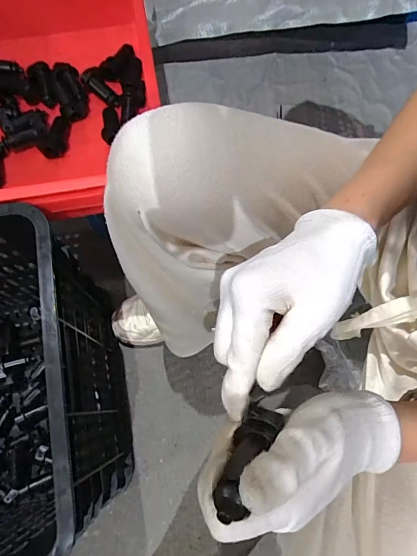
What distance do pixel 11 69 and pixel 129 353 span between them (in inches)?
18.43

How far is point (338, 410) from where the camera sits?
210mm

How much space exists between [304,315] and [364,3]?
2.623 ft

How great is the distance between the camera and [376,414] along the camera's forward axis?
8.73 inches

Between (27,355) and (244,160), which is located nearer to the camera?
(244,160)

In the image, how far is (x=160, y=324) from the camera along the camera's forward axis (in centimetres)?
50.5

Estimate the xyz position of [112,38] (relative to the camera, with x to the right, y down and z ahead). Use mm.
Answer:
(-150, -369, 622)

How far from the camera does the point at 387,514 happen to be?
0.297 metres

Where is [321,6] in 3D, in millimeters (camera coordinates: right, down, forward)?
(215, -509, 759)

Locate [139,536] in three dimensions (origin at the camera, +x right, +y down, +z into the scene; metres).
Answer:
(-0.110, 0.416, 0.582)

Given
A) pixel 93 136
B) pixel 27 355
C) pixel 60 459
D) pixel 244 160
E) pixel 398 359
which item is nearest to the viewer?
pixel 244 160

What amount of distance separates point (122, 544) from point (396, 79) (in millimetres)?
1061

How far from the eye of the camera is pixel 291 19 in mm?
767

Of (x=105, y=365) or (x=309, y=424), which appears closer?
(x=309, y=424)

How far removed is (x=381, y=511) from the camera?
0.299m

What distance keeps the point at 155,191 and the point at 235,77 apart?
0.715 metres

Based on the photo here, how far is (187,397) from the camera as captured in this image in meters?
0.653

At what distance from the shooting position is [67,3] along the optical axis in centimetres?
55.8

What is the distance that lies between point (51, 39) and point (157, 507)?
74.7 cm

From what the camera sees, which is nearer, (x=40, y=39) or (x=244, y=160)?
(x=244, y=160)

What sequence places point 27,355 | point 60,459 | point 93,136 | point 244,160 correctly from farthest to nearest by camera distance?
point 27,355 → point 93,136 → point 60,459 → point 244,160

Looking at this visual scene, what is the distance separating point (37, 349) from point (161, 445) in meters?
0.273

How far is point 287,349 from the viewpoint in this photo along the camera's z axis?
20.8 cm
